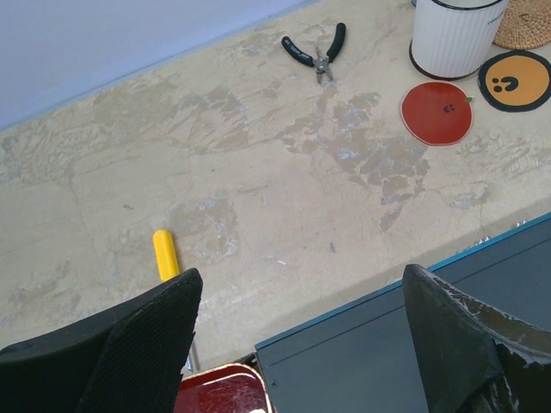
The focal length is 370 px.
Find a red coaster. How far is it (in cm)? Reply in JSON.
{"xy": [436, 112], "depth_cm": 42.1}
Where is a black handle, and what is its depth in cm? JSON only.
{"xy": [304, 59], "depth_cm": 46.1}
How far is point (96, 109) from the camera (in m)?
0.479
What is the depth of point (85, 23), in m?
0.438
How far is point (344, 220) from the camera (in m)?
0.385
